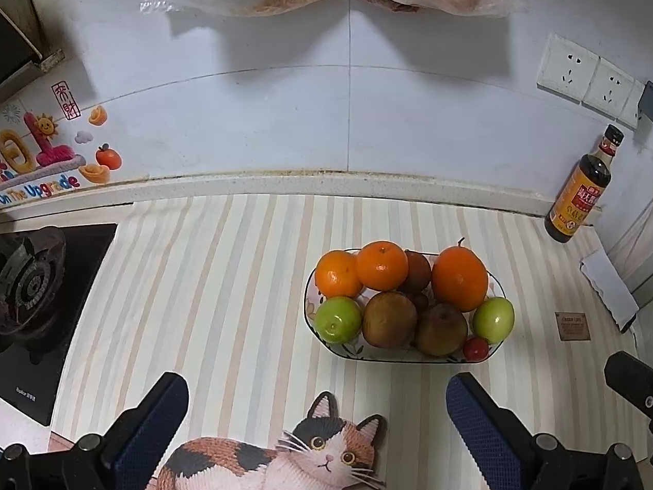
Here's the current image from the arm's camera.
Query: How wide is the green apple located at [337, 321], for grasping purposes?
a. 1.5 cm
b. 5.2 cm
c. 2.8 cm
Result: b. 5.2 cm
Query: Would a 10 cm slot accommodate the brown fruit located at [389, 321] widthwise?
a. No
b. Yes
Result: b. Yes
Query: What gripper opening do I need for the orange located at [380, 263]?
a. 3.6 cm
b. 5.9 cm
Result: b. 5.9 cm
